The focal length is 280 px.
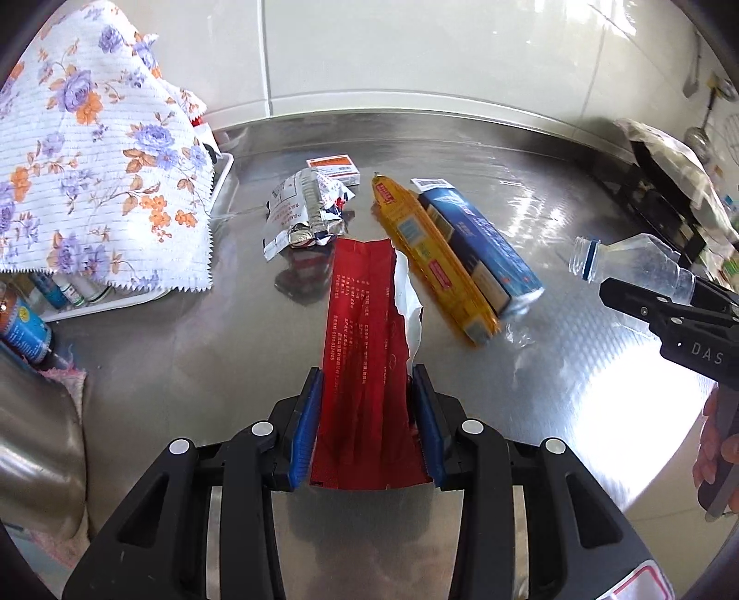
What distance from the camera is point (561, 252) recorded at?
0.809 ft

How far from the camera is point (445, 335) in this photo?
0.610ft

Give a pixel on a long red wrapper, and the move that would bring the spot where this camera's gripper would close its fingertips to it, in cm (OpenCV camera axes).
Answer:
(365,314), offset (-0.1, -2.9, 0.1)

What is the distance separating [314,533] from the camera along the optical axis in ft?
0.365

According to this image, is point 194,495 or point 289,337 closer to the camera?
point 194,495

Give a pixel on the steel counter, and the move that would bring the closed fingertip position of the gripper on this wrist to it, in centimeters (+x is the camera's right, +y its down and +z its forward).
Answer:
(184, 351), offset (-13.0, 0.0, 4.0)

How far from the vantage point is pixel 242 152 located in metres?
0.348

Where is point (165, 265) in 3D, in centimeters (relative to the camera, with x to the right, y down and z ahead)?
(-15.6, -2.9, 17.7)

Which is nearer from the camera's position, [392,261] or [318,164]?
[392,261]

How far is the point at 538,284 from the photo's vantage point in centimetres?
18.4

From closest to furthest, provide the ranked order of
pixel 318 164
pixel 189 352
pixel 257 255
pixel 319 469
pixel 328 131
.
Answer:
pixel 319 469
pixel 189 352
pixel 257 255
pixel 318 164
pixel 328 131

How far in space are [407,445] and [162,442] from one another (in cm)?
15.5

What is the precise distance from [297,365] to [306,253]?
99 millimetres

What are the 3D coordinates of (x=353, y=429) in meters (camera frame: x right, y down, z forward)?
(-0.006, 0.049, 0.102)

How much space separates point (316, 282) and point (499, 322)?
0.140m

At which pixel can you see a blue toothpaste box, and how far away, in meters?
(480, 245), 0.202 meters

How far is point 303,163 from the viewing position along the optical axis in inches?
12.85

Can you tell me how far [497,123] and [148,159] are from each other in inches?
19.19

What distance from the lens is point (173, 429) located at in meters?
0.137

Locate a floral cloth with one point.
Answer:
(92, 176)

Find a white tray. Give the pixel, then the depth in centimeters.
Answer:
[221,180], 27.0 centimeters

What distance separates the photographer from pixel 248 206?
269 millimetres

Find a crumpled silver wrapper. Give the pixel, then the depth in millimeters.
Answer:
(305,213), 180 millimeters
